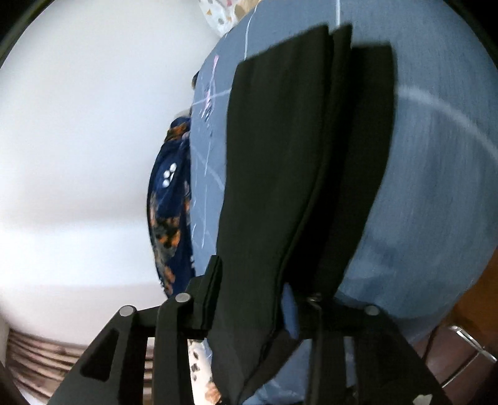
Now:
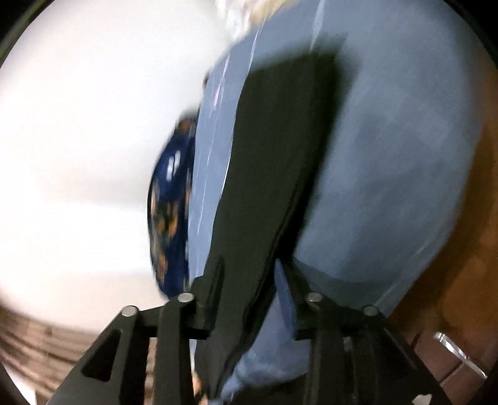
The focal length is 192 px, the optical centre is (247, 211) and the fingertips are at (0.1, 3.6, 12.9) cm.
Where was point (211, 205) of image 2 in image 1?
[213, 217]
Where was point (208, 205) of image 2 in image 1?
[210, 217]
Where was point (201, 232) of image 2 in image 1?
[206, 246]
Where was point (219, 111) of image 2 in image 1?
[212, 109]
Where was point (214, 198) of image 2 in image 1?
[216, 208]
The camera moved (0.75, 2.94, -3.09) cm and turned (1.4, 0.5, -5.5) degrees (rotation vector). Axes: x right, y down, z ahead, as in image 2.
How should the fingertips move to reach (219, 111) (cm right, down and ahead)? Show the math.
Same point in image 1: (212, 109)
Lens distortion: too large to triangulate
Depth by eye ≈ 27.9 cm
Right of the camera ≈ -4.6 cm
Down from the camera ≈ -16.2 cm
Offset = (right, down, depth) − fingertips = (-4.6, -16.2, 27.9) − (0.1, 3.6, 12.9) = (-4.7, -19.8, 15.0) cm
Is that point where the fingertips would close? no
